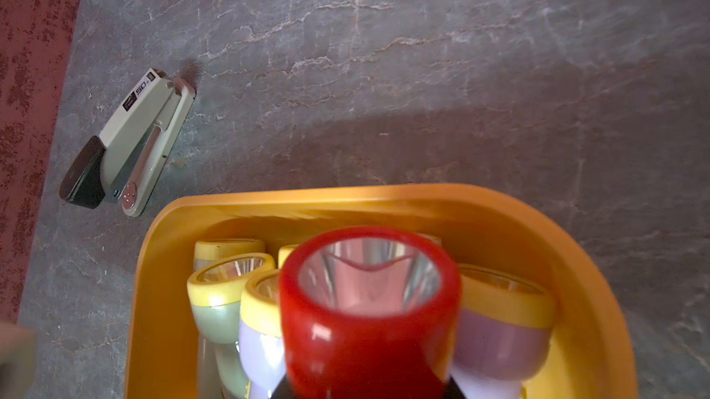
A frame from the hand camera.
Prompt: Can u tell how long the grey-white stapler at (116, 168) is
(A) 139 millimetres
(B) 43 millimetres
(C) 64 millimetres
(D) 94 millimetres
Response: A

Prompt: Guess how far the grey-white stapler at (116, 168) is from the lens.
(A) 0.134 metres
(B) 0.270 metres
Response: B

